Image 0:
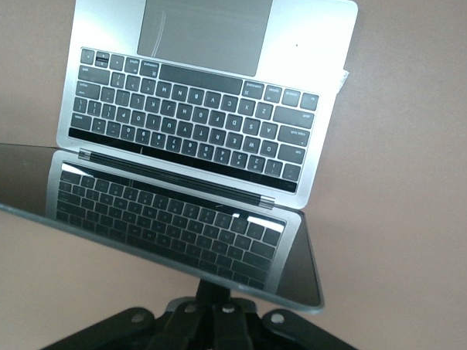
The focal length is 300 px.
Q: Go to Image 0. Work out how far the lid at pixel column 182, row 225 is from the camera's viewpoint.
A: approx. 20.6 cm
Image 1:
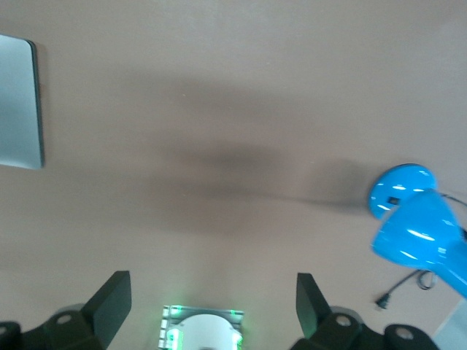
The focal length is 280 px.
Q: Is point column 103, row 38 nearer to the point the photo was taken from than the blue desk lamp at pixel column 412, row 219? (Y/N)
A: N
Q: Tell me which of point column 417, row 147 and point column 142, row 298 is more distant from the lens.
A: point column 142, row 298
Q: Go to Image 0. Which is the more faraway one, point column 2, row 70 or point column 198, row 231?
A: point column 2, row 70
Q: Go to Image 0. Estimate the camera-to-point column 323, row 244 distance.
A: approx. 31.9 cm
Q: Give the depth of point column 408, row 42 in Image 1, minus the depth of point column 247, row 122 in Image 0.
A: 14.3 cm
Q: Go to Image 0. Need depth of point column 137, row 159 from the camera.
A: approx. 34.6 cm
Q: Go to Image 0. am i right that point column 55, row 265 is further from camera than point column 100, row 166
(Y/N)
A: Y
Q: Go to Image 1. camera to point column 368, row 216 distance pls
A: approx. 60.7 cm
